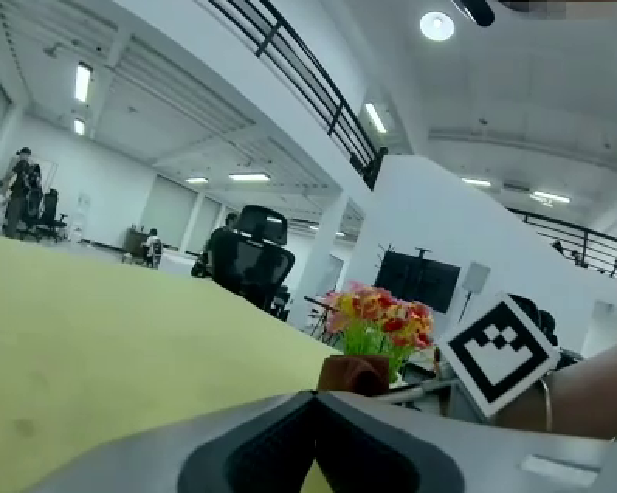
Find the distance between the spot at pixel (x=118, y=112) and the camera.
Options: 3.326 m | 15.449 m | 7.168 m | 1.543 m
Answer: 3.326 m
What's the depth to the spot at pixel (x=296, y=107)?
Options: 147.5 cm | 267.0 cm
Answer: 267.0 cm
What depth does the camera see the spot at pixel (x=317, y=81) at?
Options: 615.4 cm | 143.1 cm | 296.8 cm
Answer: 296.8 cm
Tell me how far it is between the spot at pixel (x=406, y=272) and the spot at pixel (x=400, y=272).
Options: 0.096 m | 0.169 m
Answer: 0.096 m
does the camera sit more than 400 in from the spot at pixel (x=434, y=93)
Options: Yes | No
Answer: No
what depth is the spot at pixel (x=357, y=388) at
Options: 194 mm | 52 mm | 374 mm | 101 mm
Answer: 194 mm
